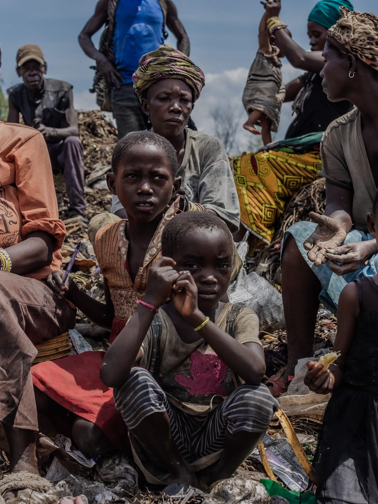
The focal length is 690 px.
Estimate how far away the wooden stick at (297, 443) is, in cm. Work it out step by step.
Opposite edges: (278, 410), (316, 485)
Actual size ~ 36.0 cm
Size in the image = sqrt((316 - 278)**2 + (485 - 410)**2) = 84 px
Distance from the camera = focal length * actual size / size in the image = 690 * 36.0 / 84 = 295.7 cm
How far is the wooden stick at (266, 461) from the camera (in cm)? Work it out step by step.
Opposite edges: (260, 440), (275, 481)
Actual size ~ 19.0 cm
Size in the image = sqrt((275 - 260)**2 + (481 - 440)**2) = 44 px
Distance from the camera = focal length * actual size / size in the image = 690 * 19.0 / 44 = 298.0 cm
